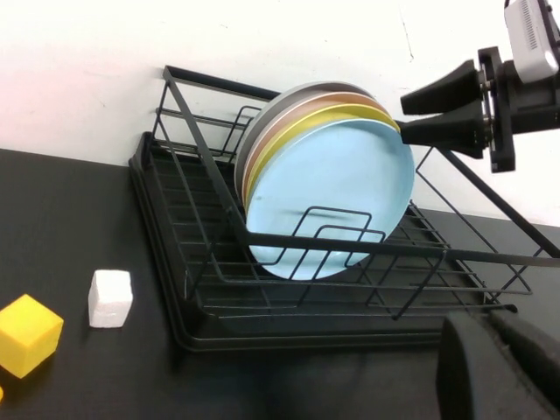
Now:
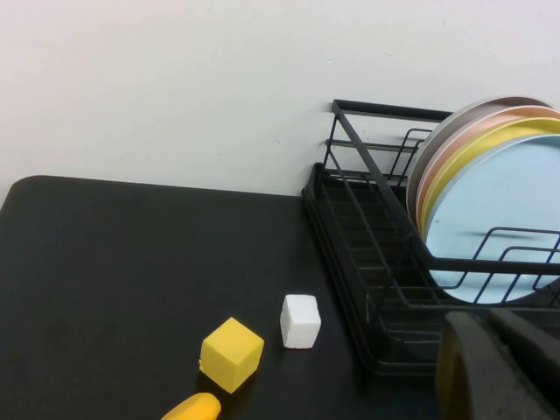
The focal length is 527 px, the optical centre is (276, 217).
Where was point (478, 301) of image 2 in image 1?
[293, 277]
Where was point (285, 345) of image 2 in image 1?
[91, 324]
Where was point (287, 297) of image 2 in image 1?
[97, 272]
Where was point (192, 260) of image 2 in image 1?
out of view
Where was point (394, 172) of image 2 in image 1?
[226, 149]
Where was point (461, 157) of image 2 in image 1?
[284, 136]
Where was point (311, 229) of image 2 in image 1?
[136, 202]
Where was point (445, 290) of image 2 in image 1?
[264, 266]
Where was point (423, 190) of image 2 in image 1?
[248, 167]
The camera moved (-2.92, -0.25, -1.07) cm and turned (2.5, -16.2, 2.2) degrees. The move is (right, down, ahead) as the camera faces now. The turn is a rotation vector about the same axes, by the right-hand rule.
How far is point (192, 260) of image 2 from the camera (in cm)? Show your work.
Same point in image 1: out of view, so can't triangulate
Depth by eye ~ 57.2 cm
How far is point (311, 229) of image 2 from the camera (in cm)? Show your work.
Same point in image 1: (136, 202)
Lens distortion: small
Without the rotation = (136, 202) rotated by (-2.5, 16.2, -2.2) degrees = (288, 228)
Parallax in x = 288 - 311 = -23 px
Pixels from centre = 288 - 276 = 12 px
Depth = (focal length * move right - pixels from centre * move ahead) / parallax = (527 * (-2.92) - 12 * (-1.07)) / (-23) = (-1538.84 - (-12.84)) / (-23) = -1526 / (-23) = 66.3 cm
